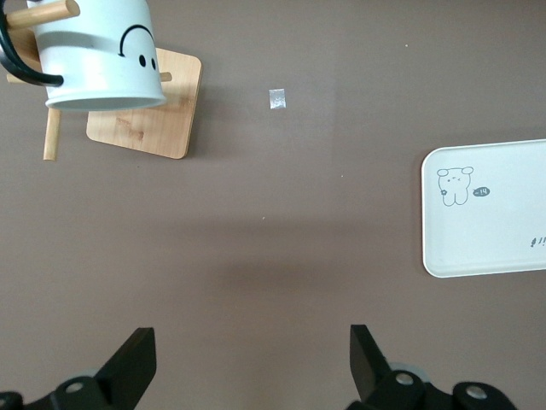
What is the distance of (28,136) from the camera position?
535mm

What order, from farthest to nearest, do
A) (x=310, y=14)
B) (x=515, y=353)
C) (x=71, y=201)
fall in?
(x=515, y=353) > (x=71, y=201) > (x=310, y=14)

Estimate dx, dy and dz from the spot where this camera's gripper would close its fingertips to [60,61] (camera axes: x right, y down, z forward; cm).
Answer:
(-14.7, -17.0, 7.4)

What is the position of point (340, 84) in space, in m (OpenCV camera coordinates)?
(0.103, -0.195, 0.520)

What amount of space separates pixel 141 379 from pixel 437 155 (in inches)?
21.01

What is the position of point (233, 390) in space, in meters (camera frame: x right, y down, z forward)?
(-0.078, 0.335, 0.604)

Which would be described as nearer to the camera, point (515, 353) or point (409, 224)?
point (409, 224)

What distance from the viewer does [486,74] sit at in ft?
1.695

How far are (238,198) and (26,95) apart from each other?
37.7 centimetres

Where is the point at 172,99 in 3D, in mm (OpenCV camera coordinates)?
(-162, -172, 518)

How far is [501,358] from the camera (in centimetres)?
59.2

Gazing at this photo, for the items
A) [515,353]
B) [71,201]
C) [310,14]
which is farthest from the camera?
[515,353]

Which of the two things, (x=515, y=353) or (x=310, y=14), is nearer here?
(x=310, y=14)

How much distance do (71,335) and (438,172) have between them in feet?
2.286

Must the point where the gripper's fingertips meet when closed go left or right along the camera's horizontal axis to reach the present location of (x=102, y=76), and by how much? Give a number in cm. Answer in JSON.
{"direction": "left", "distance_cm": 11.7}

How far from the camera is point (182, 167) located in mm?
542

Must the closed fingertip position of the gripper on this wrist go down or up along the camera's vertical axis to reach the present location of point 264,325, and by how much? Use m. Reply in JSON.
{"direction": "down", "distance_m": 0.145}

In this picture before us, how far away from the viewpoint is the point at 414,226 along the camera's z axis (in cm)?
55.5

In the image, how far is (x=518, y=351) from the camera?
1.935 ft

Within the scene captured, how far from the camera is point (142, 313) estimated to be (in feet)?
1.908

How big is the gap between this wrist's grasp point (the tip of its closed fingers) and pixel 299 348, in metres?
0.469

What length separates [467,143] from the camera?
53.4 cm

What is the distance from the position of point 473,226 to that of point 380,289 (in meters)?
0.186

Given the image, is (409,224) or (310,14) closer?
(310,14)

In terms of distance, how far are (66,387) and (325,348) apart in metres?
0.548

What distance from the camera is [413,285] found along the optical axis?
571 millimetres

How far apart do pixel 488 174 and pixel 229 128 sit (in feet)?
1.410
